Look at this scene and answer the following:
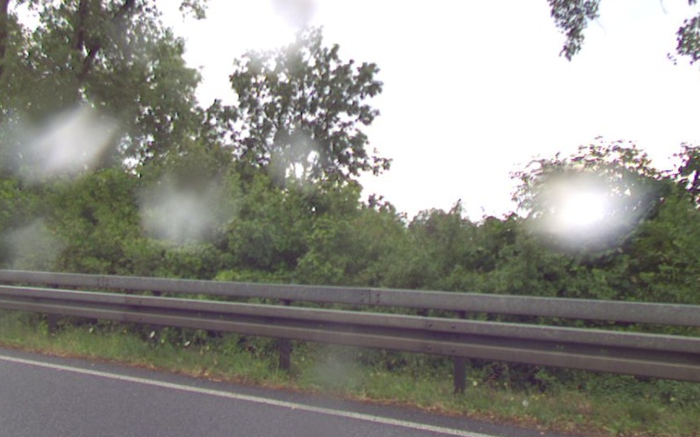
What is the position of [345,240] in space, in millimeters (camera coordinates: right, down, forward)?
(-73, 275, 11389)

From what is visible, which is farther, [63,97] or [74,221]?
[63,97]

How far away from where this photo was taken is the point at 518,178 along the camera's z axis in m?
14.0

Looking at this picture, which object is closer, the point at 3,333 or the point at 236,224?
the point at 3,333

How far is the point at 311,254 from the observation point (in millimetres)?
11850

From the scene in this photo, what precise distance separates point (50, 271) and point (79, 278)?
2.32 feet

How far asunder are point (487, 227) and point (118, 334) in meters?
5.34

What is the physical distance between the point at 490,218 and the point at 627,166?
8.43ft

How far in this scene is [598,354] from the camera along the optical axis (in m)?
6.79

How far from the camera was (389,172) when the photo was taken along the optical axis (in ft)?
137

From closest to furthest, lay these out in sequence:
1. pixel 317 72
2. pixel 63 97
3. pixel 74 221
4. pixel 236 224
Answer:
pixel 236 224
pixel 74 221
pixel 63 97
pixel 317 72

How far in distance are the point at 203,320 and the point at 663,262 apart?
204 inches

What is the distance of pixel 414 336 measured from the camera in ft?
25.3

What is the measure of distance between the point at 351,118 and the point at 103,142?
14.3 metres

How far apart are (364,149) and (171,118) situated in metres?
8.45

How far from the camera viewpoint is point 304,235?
11.4m

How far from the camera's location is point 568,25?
1833 centimetres

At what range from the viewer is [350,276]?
36.1 ft

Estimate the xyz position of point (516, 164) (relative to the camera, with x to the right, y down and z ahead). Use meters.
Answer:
(2.54, -0.81, 13.76)

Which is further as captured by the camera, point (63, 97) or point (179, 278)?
point (63, 97)

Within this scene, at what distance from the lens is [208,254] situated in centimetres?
1157

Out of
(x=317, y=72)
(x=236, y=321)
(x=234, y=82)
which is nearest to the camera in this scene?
(x=236, y=321)

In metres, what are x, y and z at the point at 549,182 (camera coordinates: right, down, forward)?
(3.10, -0.57, 14.12)
